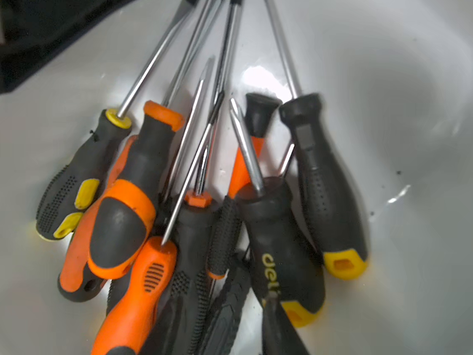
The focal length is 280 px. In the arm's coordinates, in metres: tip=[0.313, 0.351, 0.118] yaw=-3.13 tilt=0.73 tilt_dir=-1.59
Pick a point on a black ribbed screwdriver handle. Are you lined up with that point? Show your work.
Black ribbed screwdriver handle: at (222, 330)
Going straight down, the gripper lands at: (219, 282)
Gap right in the picture ≈ 0.002 m
Gap up in the picture ≈ -0.022 m
Picture right, in the arm's axes = (cos(yaw), sin(yaw)) = (cos(-3.13), sin(-3.13)) = (-1.000, -0.012)
Picture up, in the arm's axes = (-sin(yaw), cos(yaw)) = (0.012, -1.000)
Move = gap right × picture right + gap up × picture up = 0.002 × (-1.000, -0.012) + (-0.022) × (0.012, -1.000) = (-0.002, 0.022) m
Goal = tip + move = (0.313, 0.351) + (-0.002, 0.022) = (0.311, 0.373) m
Length of the move = √((-0.002)² + 0.022²) = 0.022 m
Lined up (within 0.02 m)? 0.022 ≥ 0.02, so no
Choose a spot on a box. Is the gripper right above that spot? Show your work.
Box: at (436, 120)
Going straight down, the gripper lands at: (219, 282)
Gap right in the picture ≈ 0.089 m
Gap up in the picture ≈ 0.068 m
Picture right, in the arm's axes = (cos(yaw), sin(yaw)) = (cos(-3.13), sin(-3.13)) = (-1.000, -0.012)
Picture up, in the arm's axes = (-sin(yaw), cos(yaw)) = (0.012, -1.000)
Move = gap right × picture right + gap up × picture up = 0.089 × (-1.000, -0.012) + 0.068 × (0.012, -1.000) = (-0.088, -0.069) m
Goal = tip + move = (0.313, 0.351) + (-0.088, -0.069) = (0.225, 0.282) m
Length of the move = √((-0.088)² + (-0.069)²) = 0.112 m
Lined up (within 0.02 m)? 0.112 ≥ 0.02, so no
